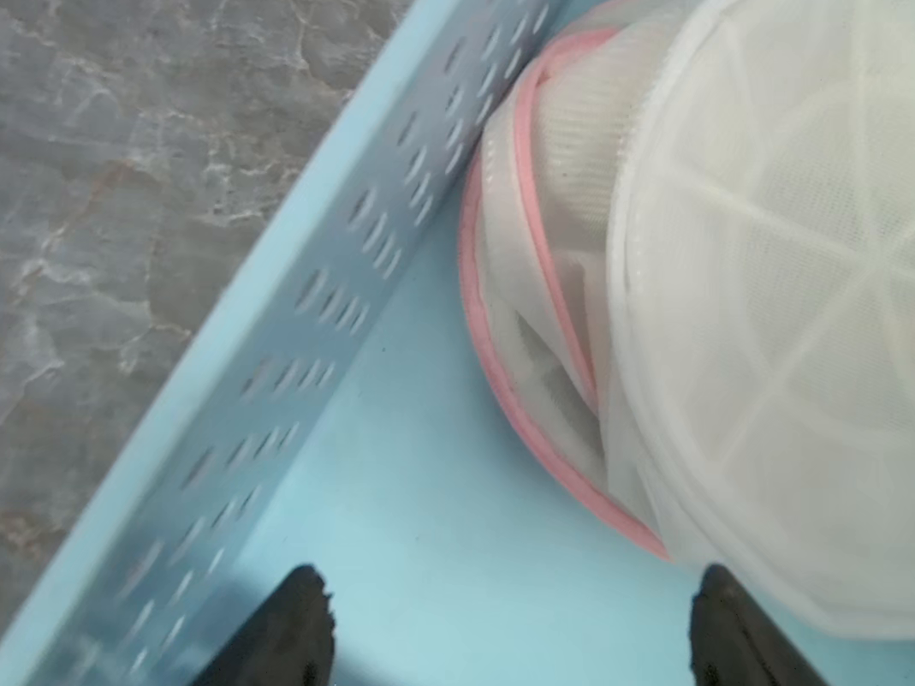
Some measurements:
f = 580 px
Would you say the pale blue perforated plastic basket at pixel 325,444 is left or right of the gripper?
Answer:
left
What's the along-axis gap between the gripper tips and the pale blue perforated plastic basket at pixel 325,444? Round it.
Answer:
5 cm
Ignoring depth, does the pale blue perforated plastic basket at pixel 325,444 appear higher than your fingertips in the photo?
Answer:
yes
